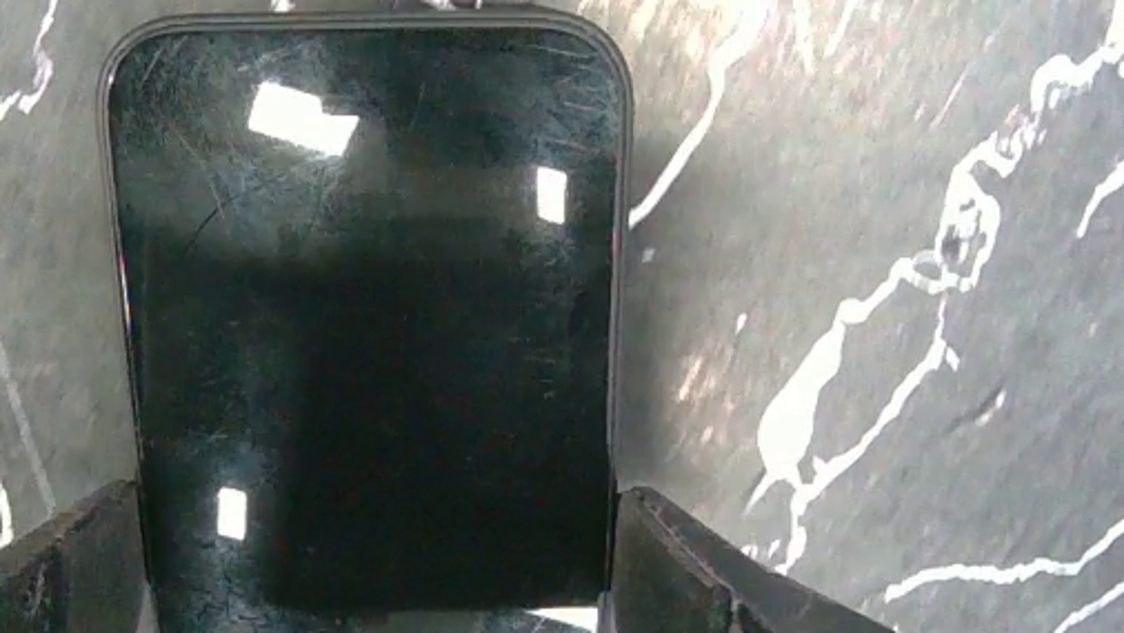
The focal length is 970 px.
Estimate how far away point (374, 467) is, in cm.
14.3
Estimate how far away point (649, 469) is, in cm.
16.2
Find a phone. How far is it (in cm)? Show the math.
Pixel: (367, 161)
Edge pixels: (141, 459), (609, 459)
Apparent size = 609 - 141 = 468 px
Real size ≈ 6.9 cm
Distance = focal length × real size / apparent size = 970 × 6.9 / 468 = 14.3 cm
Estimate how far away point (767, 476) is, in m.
0.162
